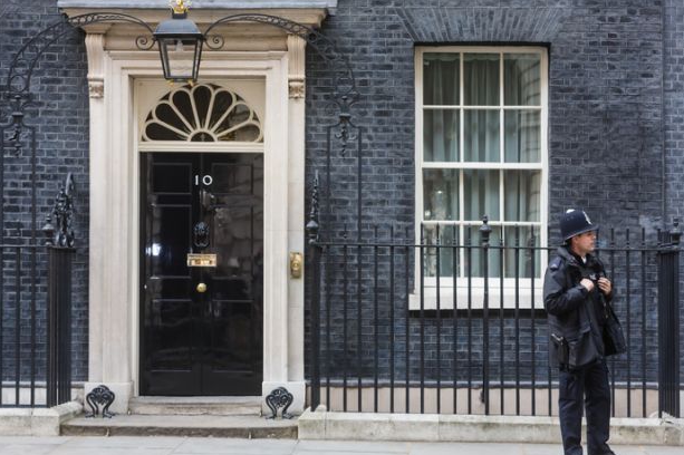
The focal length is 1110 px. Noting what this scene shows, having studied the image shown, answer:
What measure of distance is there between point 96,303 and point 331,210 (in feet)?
7.77

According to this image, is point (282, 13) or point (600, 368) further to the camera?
point (282, 13)

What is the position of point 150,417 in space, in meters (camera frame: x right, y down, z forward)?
(-1.76, 1.74, 10.19)

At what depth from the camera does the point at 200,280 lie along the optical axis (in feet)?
35.0

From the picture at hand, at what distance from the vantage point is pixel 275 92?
1042 centimetres

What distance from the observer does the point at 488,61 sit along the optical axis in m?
10.9

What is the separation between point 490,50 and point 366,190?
6.05 feet

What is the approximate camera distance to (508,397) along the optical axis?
1041cm

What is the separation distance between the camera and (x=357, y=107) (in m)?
10.5

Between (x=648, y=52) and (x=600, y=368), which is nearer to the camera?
(x=600, y=368)

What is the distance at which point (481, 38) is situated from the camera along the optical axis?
1049cm

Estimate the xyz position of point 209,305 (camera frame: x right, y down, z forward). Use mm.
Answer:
(-1276, 745, 10686)

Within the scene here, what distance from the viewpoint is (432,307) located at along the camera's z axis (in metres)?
10.4

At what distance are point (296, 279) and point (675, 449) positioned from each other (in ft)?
12.1

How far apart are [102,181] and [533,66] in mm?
4275

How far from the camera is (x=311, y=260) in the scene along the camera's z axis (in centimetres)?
1023

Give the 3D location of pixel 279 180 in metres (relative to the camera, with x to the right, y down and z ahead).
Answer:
(-0.58, -0.44, 10.37)

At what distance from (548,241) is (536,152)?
2.95ft

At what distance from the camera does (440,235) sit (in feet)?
35.3

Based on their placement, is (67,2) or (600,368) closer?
(600,368)

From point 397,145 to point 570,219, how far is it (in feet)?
9.27
